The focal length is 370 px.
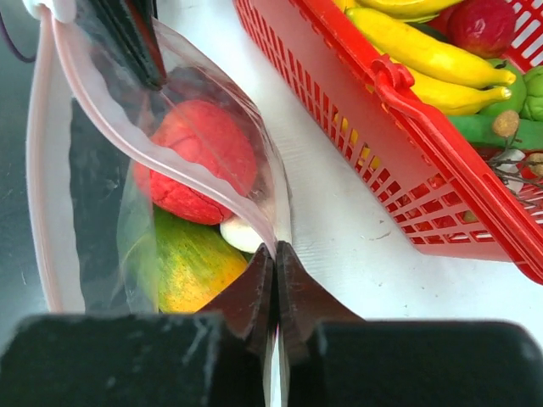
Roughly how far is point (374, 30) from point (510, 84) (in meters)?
0.134

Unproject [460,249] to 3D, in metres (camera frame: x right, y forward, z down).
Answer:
(0.153, 0.291, 0.037)

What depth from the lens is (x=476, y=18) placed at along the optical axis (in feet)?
1.329

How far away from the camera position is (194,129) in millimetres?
172

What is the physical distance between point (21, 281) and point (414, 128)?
0.470m

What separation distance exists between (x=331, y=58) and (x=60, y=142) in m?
0.210

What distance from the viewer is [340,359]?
31mm

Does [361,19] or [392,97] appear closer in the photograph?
[392,97]

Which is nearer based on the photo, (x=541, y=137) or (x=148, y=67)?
(x=148, y=67)

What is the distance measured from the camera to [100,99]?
0.402ft

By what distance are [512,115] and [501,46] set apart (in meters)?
0.156

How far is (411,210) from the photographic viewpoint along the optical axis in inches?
13.64

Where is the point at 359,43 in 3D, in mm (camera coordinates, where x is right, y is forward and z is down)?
(52, 216, -95)

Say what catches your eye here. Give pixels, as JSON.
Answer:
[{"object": "cucumber", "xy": [521, 135]}]

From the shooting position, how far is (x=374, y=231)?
425 mm

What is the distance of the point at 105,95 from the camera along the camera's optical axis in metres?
0.126

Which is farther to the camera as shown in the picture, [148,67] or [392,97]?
[392,97]

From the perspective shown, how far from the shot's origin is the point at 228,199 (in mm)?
145
